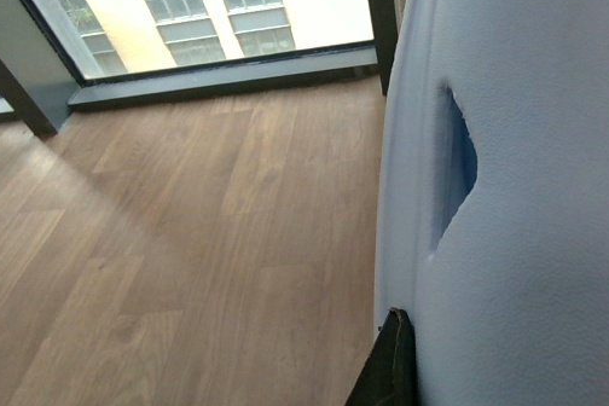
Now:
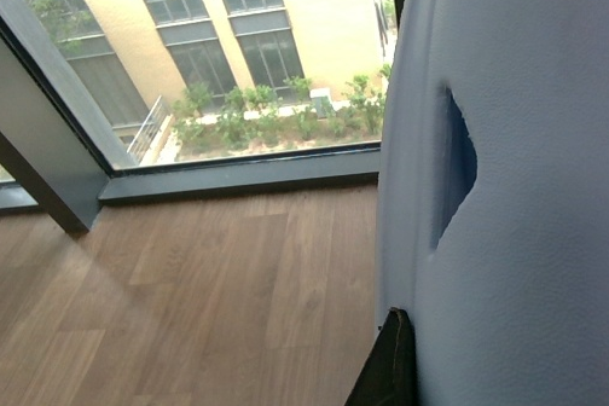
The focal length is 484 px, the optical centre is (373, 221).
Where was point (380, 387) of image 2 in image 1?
on the gripper
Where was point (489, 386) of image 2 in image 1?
on the gripper
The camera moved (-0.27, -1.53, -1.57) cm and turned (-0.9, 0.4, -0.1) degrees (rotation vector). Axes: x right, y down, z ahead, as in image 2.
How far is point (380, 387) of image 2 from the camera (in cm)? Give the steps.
In image 1: it moves with the camera, so can't triangulate
Depth by eye ≈ 7.2 cm
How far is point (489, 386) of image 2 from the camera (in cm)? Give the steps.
In image 1: it moves with the camera, so can't triangulate
Depth by eye ≈ 6.5 cm
